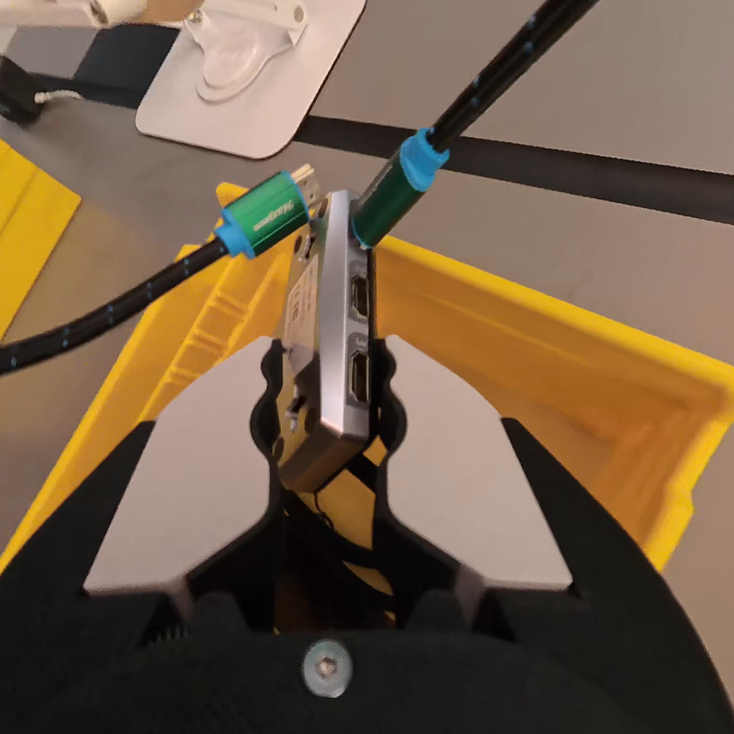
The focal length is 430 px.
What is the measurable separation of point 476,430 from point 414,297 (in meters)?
0.101

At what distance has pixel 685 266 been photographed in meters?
0.216

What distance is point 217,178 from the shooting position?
363 mm

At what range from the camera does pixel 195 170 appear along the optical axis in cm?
37.8

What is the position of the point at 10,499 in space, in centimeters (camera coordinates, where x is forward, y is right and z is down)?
(36.4, -32.3, 12.0)

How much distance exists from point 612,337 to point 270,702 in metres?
0.118

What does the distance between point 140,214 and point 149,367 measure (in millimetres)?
254

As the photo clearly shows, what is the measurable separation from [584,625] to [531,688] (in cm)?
1.5

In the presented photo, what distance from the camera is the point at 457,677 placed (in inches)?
1.98

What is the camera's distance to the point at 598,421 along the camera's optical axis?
0.194m

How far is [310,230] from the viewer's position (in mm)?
157

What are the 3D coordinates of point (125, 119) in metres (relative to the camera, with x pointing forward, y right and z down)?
(0.448, -0.264, -0.268)

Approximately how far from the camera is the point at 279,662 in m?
0.050

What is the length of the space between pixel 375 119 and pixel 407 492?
30.7cm

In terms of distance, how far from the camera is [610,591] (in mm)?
65

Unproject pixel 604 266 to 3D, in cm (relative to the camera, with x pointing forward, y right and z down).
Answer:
(22.9, 11.8, -5.1)

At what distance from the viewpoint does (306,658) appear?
5.1cm

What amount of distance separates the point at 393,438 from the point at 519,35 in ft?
0.288
